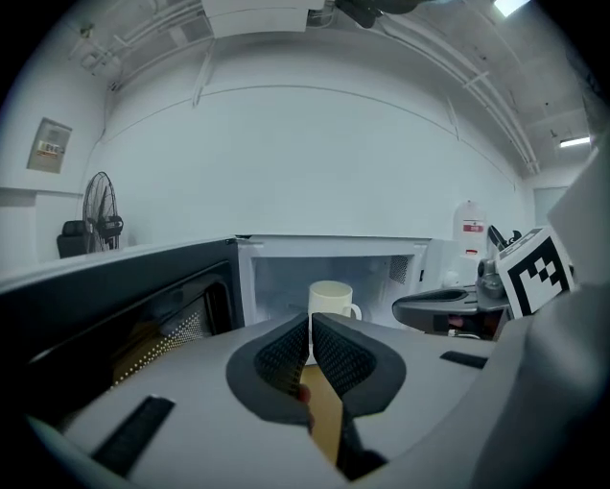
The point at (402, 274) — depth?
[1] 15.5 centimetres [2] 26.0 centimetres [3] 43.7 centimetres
[2]

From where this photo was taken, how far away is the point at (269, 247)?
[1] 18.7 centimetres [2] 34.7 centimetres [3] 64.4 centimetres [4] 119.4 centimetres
[1]

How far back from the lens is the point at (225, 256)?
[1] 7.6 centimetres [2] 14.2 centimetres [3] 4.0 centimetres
[2]

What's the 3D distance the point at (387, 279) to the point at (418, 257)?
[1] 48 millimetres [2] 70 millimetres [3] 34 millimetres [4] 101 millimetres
[4]

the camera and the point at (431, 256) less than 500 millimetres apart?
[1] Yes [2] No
[1]

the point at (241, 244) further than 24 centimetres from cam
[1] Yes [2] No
[2]

